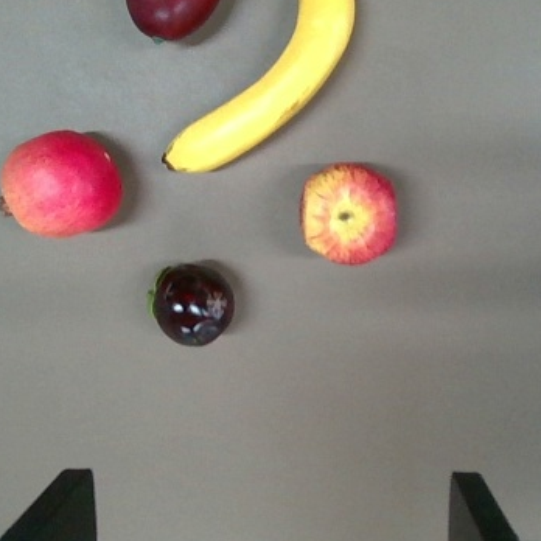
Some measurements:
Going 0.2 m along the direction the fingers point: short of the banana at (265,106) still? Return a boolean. True
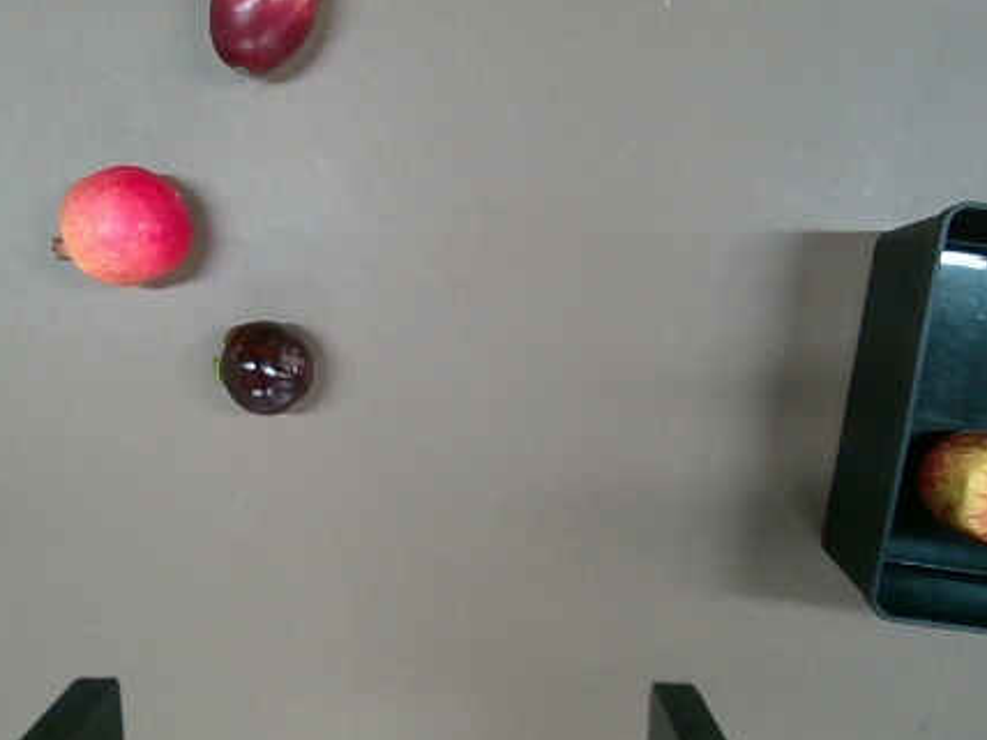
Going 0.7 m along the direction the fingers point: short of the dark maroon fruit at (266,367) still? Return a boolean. False
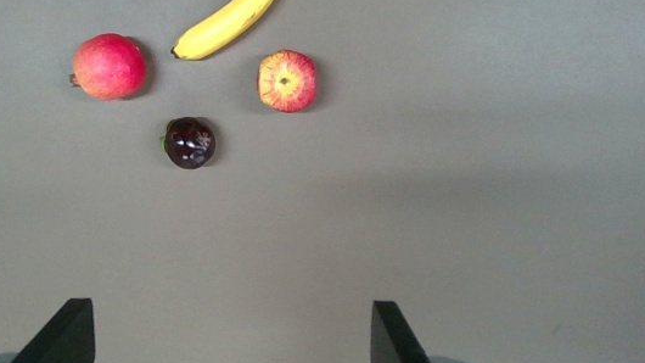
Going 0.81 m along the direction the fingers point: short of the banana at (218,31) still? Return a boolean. False
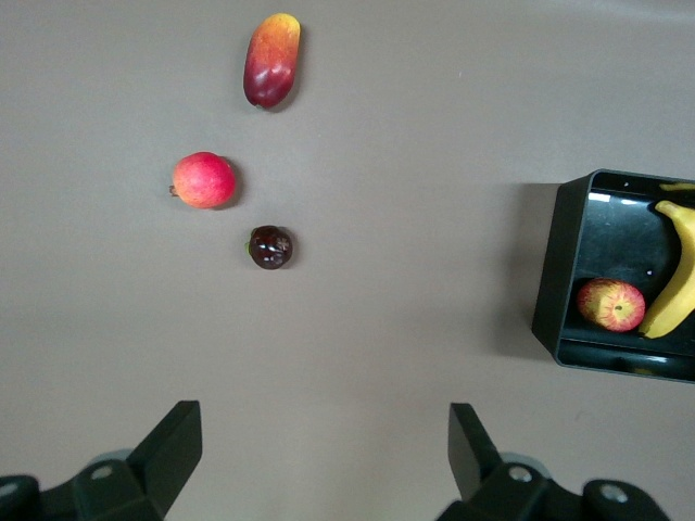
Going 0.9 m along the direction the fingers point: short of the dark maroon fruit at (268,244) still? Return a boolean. False
